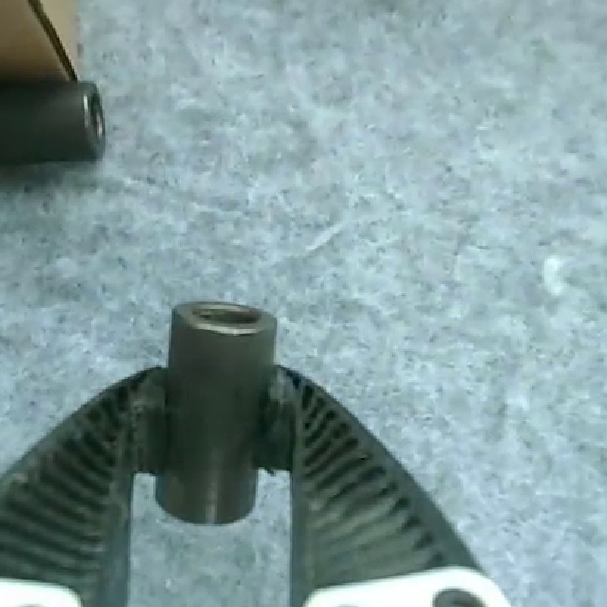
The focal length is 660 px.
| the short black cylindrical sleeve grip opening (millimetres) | 16 |
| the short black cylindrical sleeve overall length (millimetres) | 37 |
